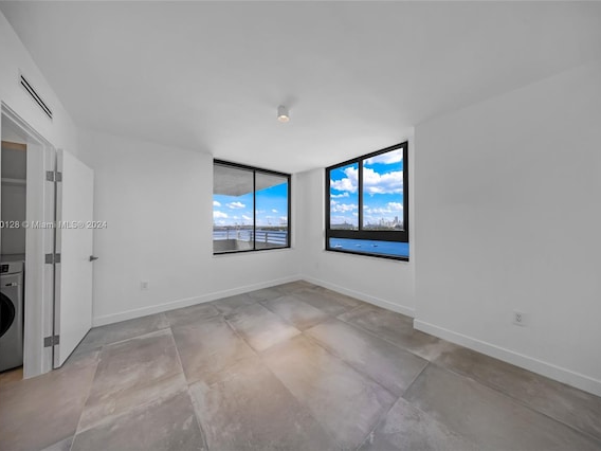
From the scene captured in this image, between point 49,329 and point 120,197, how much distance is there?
164cm

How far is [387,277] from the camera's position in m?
3.32

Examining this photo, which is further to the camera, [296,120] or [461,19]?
[296,120]

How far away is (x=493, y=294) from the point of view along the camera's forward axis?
2.04m

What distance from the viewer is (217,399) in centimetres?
166

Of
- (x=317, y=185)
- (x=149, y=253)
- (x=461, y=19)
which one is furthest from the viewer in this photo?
(x=317, y=185)

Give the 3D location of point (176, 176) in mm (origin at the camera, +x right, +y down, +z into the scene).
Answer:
(-1873, -751, 3453)

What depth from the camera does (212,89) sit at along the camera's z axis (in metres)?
1.98

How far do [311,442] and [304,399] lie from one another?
12.7 inches

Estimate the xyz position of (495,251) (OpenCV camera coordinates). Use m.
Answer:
(1.89, 0.25, 2.02)

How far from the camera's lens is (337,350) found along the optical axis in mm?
2235

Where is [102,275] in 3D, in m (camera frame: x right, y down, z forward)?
(-2.52, 0.64, 2.95)

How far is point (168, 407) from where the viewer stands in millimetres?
1614

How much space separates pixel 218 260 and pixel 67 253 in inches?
75.2

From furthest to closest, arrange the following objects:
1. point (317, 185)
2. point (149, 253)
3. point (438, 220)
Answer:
1. point (317, 185)
2. point (149, 253)
3. point (438, 220)

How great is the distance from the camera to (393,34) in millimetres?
1377

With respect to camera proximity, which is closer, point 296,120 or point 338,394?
point 338,394

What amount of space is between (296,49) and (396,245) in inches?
114

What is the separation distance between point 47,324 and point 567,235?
4.45m

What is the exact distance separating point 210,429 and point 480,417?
178 cm

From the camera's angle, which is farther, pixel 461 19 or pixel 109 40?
pixel 109 40

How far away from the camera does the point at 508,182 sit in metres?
1.94

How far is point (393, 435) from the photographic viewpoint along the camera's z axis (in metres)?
1.32
